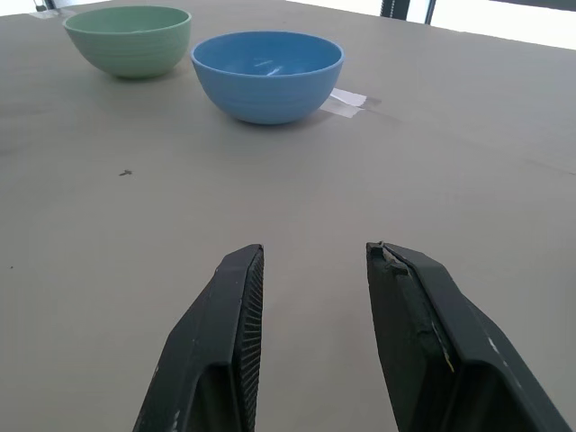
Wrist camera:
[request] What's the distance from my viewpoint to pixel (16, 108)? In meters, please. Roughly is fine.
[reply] Roughly 0.34 meters.
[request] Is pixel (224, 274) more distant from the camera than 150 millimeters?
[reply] No
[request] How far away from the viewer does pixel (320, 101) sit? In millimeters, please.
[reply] 294 millimeters from the camera.
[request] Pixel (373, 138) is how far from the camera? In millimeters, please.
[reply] Estimated at 315 millimeters.
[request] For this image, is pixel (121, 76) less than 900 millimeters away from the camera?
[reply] Yes
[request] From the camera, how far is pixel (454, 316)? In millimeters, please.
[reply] Roughly 62 millimeters.
